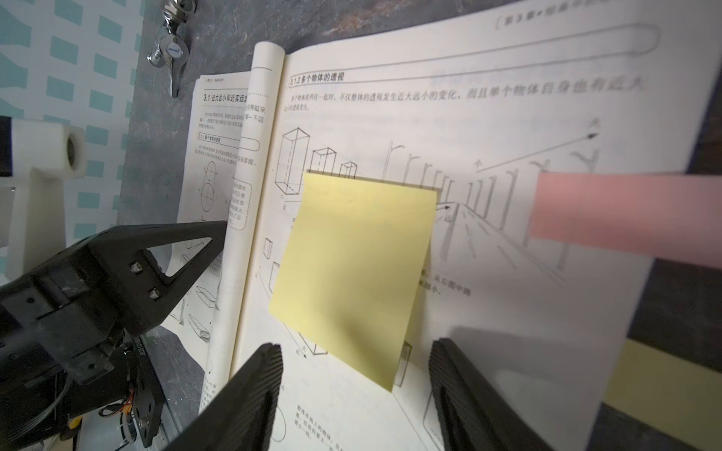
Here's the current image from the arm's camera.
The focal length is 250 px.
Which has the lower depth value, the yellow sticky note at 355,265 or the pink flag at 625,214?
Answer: The pink flag.
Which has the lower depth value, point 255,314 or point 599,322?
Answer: Point 599,322.
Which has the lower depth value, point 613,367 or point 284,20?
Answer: Point 613,367.
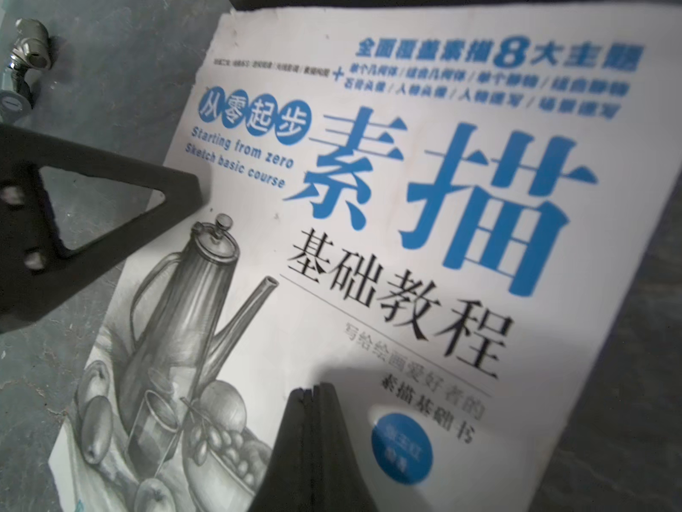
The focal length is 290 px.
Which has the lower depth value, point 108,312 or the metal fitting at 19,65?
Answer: Point 108,312.
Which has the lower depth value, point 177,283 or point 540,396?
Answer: Point 540,396.
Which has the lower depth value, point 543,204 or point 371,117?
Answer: Point 543,204.
